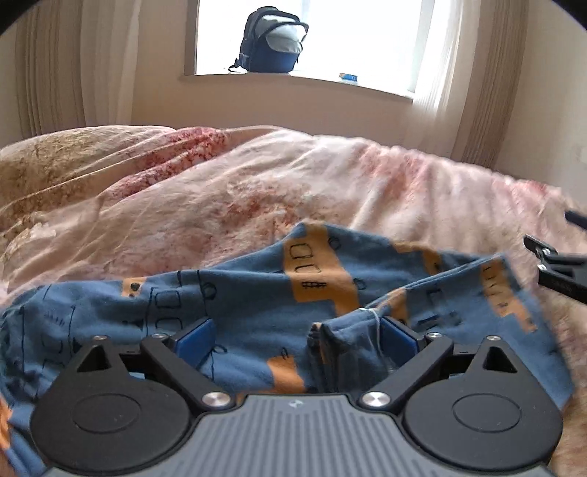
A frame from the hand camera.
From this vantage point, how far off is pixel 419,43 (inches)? 47.8 inches
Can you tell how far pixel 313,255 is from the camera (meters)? 0.193 meters
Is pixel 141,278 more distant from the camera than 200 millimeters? no
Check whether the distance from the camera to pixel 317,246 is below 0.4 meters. yes
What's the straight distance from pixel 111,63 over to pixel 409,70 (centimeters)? 182.3 centimeters
